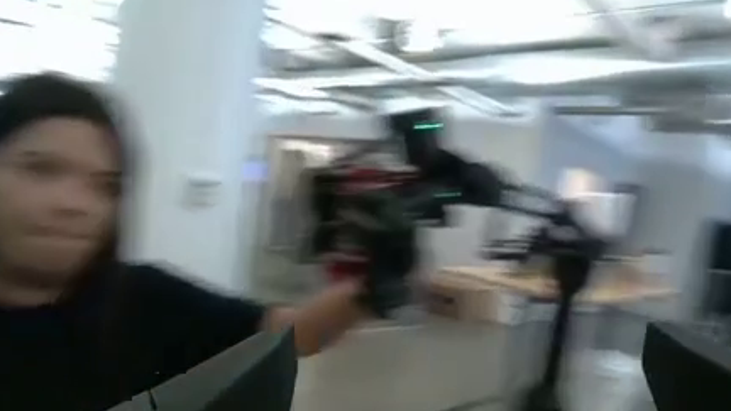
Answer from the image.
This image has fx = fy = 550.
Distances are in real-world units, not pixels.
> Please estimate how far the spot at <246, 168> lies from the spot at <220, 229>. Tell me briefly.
About 0.29 metres, straight-line.
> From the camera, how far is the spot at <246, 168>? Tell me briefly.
Around 2.53 metres.
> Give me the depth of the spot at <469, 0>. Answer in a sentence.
It's 4.24 metres away.
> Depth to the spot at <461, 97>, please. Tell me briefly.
Roughly 5.19 metres from the viewpoint.
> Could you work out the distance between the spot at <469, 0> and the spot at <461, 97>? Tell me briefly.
1.10 metres or so.
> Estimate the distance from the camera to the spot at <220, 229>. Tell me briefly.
Roughly 2.45 metres.
